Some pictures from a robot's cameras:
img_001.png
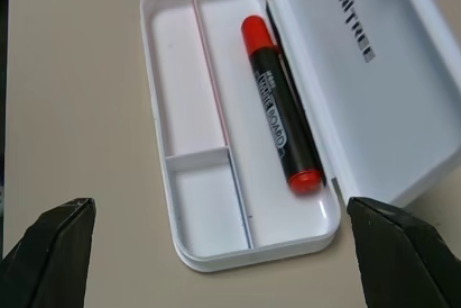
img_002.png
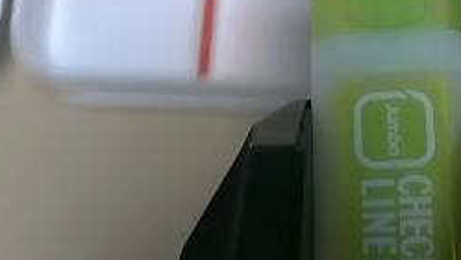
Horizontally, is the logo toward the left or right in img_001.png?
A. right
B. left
A
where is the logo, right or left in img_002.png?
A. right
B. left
A
